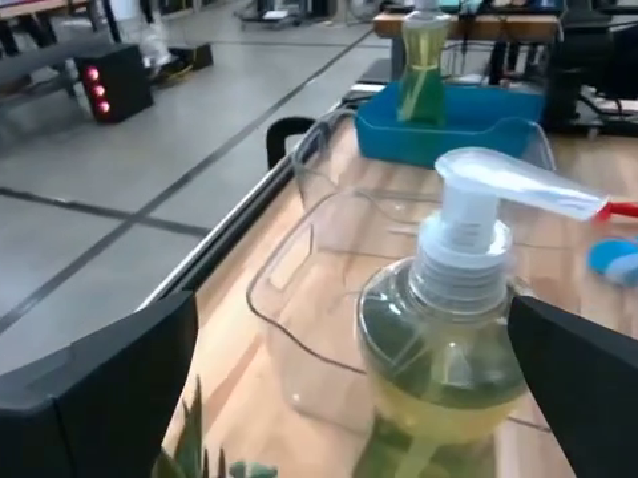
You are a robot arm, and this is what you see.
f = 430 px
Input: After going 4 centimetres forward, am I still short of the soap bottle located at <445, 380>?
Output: No
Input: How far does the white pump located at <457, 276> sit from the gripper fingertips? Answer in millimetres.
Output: Estimated at 34 millimetres.
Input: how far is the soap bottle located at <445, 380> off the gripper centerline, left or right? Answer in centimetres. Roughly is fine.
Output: Estimate: 3 centimetres right.
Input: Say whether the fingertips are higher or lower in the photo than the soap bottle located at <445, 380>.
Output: The fingertips are higher in the photo.
